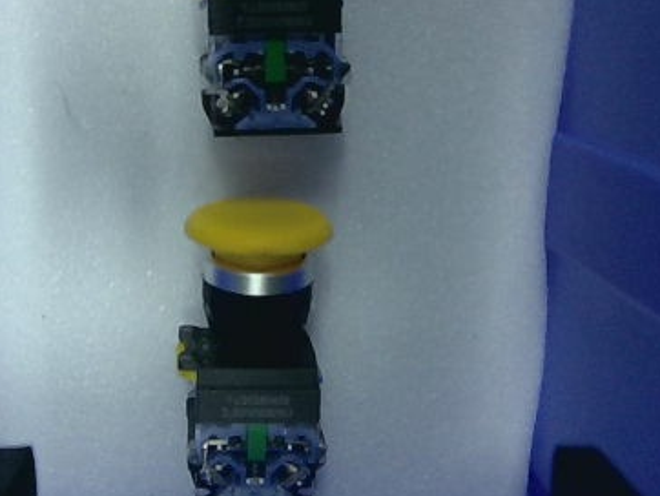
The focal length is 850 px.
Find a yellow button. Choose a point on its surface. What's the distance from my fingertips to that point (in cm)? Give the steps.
Where the fingertips would meet: pixel (301, 463), depth: about 16.0 cm
Yellow button: pixel (250, 234), depth: about 21.0 cm
Forward = object depth - fingertip depth = 21.0 - 16.0 = 5.0 cm
Right of the fingertips: about -0.9 cm
Down from the fingertips: about -3.9 cm
Distance = sqrt(forward^2 + right^2 + down^2) = sqrt(5.0^2 + (-0.9)^2 + (-3.9)^2) = 6.4 cm
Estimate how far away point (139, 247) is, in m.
0.242
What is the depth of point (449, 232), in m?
0.241
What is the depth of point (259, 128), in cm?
20.8
